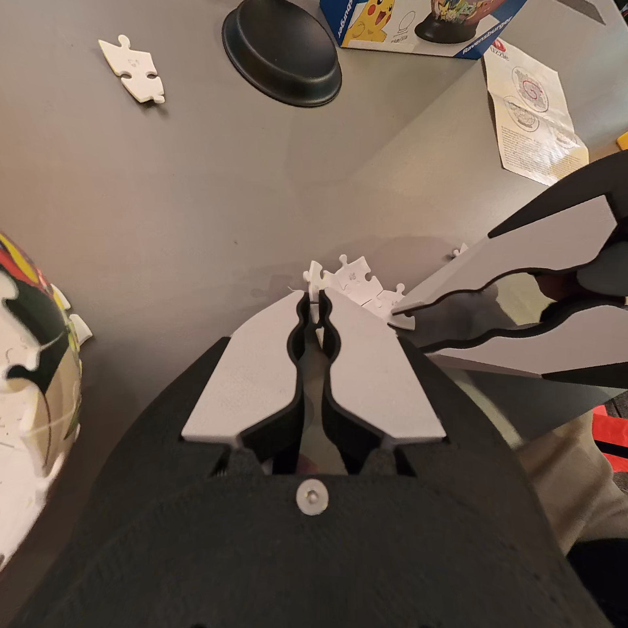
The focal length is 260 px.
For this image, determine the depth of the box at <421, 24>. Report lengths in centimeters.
The distance from the camera to the box at <421, 24> is 23.1cm.
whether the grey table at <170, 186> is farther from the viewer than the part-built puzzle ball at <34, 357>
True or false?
True.
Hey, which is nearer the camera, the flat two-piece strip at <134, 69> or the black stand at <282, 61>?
Looking at the flat two-piece strip at <134, 69> and the black stand at <282, 61>, what sits nearer the lens is the flat two-piece strip.
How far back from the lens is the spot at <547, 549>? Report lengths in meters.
In this image, the depth of the spot at <547, 549> is roughly 0.046m.
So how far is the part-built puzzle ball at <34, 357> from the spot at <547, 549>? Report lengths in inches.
A straight line from the part-built puzzle ball at <34, 357> to the spot at <547, 549> would be 4.1in long.
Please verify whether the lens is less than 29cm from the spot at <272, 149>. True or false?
True.
